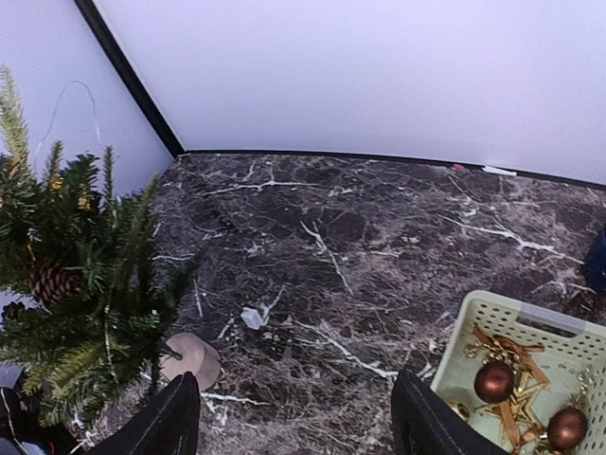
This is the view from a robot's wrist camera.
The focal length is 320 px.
Which direction, left or right, do you sweep the pine cone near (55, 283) to get it closer to the gripper, as the camera sees it? Answer: right
Would the centre of the photo get closer to the pine cone if the pine cone were nudged slightly leftward? Answer: no
